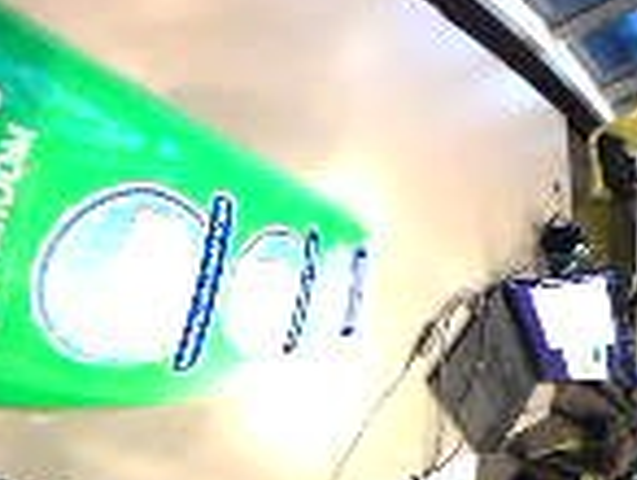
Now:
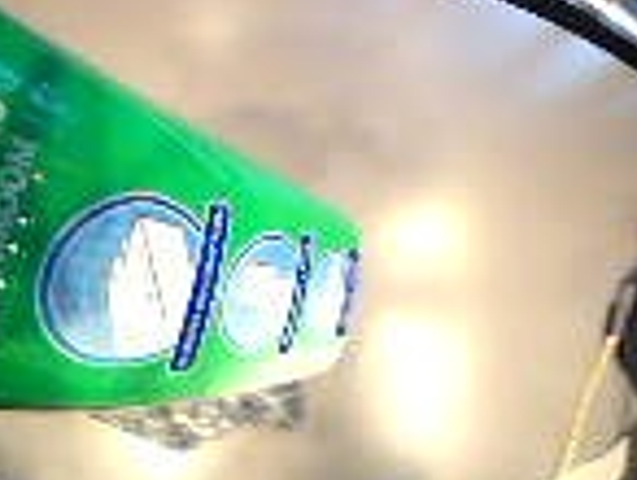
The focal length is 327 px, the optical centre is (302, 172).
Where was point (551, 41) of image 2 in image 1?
[438, 38]
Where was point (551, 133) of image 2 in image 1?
[394, 124]
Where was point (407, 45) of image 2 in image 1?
out of view
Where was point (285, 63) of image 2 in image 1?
out of view
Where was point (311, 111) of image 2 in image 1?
[106, 39]
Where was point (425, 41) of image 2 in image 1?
out of view
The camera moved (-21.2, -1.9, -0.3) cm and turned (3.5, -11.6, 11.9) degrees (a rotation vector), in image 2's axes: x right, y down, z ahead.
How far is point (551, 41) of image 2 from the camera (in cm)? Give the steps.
Match in image 1: (438, 38)
Lens distortion: too large to triangulate
Depth ~ 59.7 cm
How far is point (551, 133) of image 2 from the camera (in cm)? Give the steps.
Match in image 1: (394, 124)
Lens distortion: too large to triangulate
Depth ~ 50.3 cm
